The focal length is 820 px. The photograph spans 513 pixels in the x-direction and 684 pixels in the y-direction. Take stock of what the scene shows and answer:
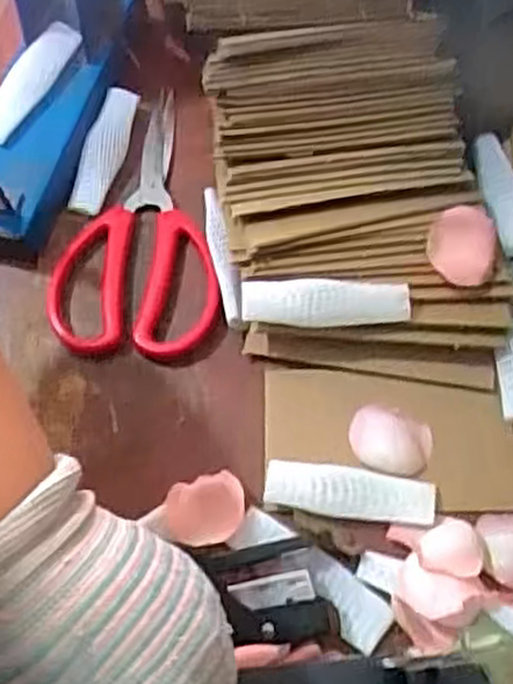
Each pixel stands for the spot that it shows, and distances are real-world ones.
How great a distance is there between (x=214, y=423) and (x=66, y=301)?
0.119m

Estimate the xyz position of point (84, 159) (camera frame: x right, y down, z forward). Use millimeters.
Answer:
(-108, -114, 509)

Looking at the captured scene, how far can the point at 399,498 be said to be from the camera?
424 millimetres

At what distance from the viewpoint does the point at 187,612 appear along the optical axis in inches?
10.72

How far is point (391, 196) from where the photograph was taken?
458 mm

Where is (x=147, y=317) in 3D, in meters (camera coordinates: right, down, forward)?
(-0.063, -0.014, 0.475)

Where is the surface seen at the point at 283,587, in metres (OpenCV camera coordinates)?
(0.013, 0.119, 0.404)

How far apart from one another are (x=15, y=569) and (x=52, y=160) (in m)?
0.309

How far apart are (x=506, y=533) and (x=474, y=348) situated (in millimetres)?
98

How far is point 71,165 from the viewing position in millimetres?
508

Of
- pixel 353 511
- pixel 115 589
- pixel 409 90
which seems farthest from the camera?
pixel 409 90

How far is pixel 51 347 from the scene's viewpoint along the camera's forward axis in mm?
483

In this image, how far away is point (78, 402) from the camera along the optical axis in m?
0.471

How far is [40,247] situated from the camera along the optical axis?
0.495m

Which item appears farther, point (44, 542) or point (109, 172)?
point (109, 172)

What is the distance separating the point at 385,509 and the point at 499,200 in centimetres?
19.1

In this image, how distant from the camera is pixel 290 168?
46.5 centimetres

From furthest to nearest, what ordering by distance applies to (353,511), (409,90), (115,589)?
1. (409,90)
2. (353,511)
3. (115,589)

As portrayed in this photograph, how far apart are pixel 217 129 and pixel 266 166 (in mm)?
38

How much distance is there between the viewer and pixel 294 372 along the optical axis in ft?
1.538

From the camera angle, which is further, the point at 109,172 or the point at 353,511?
the point at 109,172

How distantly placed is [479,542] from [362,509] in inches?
2.44

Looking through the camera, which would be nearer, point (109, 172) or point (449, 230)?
point (449, 230)
